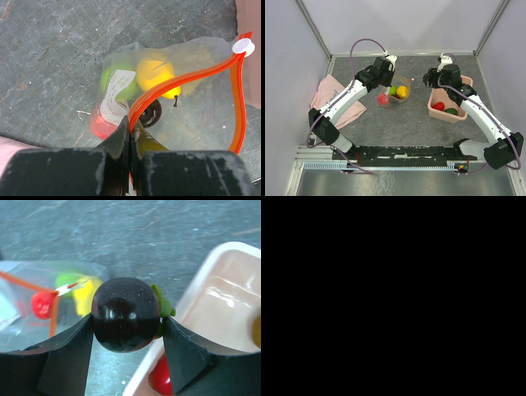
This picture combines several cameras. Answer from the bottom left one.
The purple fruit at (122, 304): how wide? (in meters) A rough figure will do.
Approximately 0.06 meters

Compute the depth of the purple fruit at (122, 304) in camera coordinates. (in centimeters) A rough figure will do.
Approximately 12 centimeters

